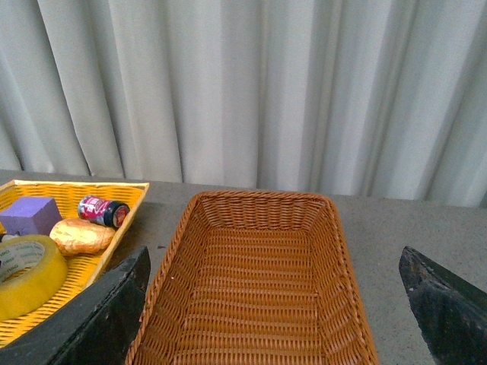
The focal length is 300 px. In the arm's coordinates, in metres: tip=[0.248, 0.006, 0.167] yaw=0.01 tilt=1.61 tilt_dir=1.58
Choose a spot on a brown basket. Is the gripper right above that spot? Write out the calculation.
Brown basket: pixel (258, 196)
Where the gripper would land: below the picture
Gap right in the picture ≈ 0.011 m
Gap up in the picture ≈ 0.376 m
Picture right, in the arm's axes = (cos(yaw), sin(yaw)) = (cos(0.01), sin(0.01)) = (1.000, 0.010)
Picture up, in the arm's axes = (-sin(yaw), cos(yaw)) = (-0.010, 1.000)
Move = gap right · picture right + gap up · picture up = 0.011 · (1.000, 0.010) + 0.376 · (-0.010, 1.000) = (0.007, 0.376) m
Goal = tip + move = (0.248, 0.006) + (0.007, 0.376) = (0.255, 0.382) m
Length of the move = √(0.007² + 0.376²) = 0.376 m
Lined up (within 0.02 m)? 0.376 ≥ 0.02, so no
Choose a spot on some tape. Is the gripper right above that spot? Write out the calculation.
Tape: pixel (27, 277)
Where the gripper would land: below the picture
Gap right in the picture ≈ -0.295 m
Gap up in the picture ≈ 0.211 m
Picture right, in the arm's axes = (cos(yaw), sin(yaw)) = (cos(0.01), sin(0.01)) = (1.000, 0.010)
Picture up, in the arm's axes = (-sin(yaw), cos(yaw)) = (-0.010, 1.000)
Move = gap right · picture right + gap up · picture up = -0.295 · (1.000, 0.010) + 0.211 · (-0.010, 1.000) = (-0.297, 0.208) m
Goal = tip + move = (0.248, 0.006) + (-0.297, 0.208) = (-0.049, 0.214) m
Length of the move = √((-0.297)² + 0.208²) = 0.363 m
Lined up (within 0.02 m)? 0.363 ≥ 0.02, so no
